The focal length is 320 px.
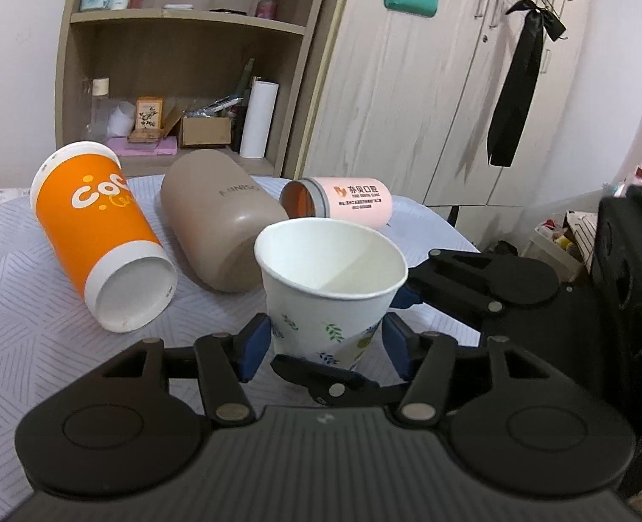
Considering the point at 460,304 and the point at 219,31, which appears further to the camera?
the point at 219,31

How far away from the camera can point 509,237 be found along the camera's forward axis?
128.6 cm

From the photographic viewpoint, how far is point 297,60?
0.534 m

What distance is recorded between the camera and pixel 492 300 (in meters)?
0.141

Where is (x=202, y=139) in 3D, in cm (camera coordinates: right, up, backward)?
(-26.9, 27.2, -64.3)

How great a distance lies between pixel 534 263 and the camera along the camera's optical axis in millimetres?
148

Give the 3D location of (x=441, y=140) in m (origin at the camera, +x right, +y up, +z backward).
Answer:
(0.309, 0.305, -0.728)

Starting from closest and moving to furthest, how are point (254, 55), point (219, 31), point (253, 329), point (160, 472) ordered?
1. point (160, 472)
2. point (253, 329)
3. point (219, 31)
4. point (254, 55)

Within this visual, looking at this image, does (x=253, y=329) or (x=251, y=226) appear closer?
(x=253, y=329)

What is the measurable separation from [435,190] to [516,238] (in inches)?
29.03

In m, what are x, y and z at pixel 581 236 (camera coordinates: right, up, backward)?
(0.564, 0.045, -0.512)

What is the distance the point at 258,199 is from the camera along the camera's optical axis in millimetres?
196

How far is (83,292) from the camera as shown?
14.0 cm

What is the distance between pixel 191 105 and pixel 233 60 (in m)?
0.165

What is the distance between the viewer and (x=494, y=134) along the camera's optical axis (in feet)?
2.243

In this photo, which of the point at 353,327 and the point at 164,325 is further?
the point at 164,325

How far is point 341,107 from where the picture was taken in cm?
56.9

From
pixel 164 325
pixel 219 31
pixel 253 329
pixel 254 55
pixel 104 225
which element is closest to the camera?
pixel 253 329

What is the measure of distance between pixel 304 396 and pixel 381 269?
0.082 metres

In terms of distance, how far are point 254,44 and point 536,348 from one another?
0.878 m

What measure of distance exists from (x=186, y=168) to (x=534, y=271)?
24.1 centimetres

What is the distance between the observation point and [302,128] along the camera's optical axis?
591 mm

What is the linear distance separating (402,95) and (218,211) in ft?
1.911
